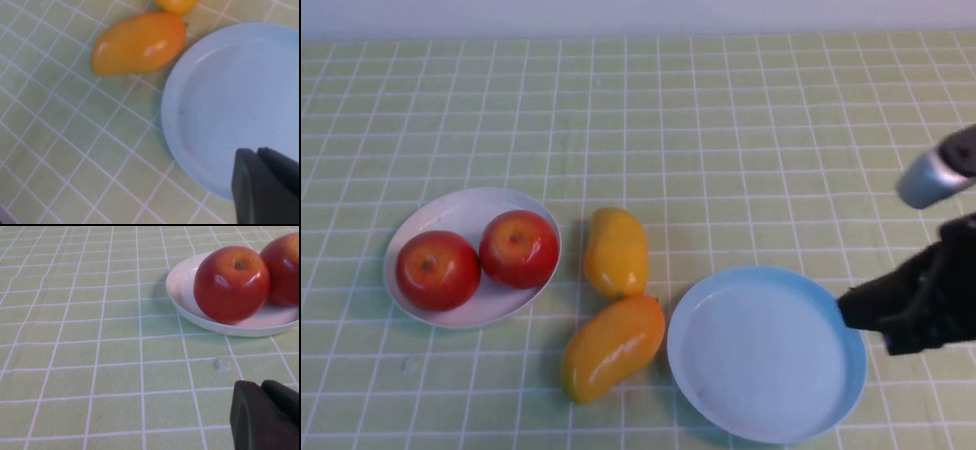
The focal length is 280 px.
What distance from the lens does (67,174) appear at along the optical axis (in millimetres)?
369

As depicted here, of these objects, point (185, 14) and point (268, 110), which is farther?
point (185, 14)

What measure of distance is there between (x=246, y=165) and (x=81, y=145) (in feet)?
0.976

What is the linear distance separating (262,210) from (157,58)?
270 millimetres

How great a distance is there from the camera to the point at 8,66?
448 mm

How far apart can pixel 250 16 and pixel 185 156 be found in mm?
182

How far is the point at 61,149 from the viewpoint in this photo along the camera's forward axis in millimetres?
380

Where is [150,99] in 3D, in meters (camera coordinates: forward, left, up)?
(0.351, -0.003, 0.024)

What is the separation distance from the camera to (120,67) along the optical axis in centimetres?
33.0

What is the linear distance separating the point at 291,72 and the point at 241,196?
9.81 inches

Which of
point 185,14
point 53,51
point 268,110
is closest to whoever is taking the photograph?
point 268,110

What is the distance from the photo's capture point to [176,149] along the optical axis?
1.029ft

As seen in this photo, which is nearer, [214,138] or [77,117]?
[214,138]

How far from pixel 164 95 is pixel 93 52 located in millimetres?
99

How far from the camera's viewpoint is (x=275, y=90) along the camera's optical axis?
0.312 m

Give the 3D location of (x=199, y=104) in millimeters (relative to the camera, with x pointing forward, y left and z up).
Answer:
(327, -58, 15)

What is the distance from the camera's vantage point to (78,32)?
1.381ft

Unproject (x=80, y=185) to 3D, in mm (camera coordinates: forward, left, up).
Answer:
(359, 86, -86)

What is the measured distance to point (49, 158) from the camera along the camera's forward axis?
0.383 meters

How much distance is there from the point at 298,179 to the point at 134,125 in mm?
267

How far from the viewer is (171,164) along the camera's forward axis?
0.329 m

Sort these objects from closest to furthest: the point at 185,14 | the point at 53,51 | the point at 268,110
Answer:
the point at 268,110 < the point at 185,14 < the point at 53,51

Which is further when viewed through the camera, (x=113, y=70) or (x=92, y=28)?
(x=92, y=28)
